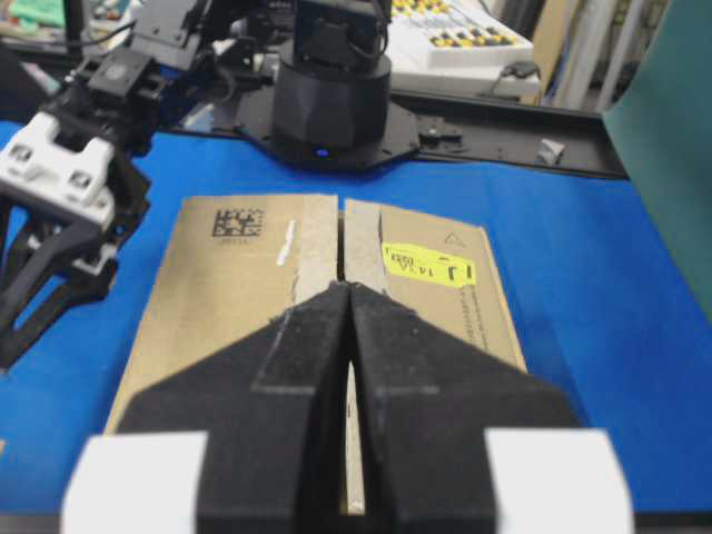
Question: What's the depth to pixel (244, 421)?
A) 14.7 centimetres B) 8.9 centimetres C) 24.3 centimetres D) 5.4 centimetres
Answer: B)

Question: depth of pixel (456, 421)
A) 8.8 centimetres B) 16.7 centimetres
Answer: A)

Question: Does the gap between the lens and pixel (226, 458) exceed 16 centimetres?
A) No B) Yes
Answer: A)

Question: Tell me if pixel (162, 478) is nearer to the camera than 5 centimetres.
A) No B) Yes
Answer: A)

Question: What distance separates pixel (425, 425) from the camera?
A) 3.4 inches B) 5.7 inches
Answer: A)

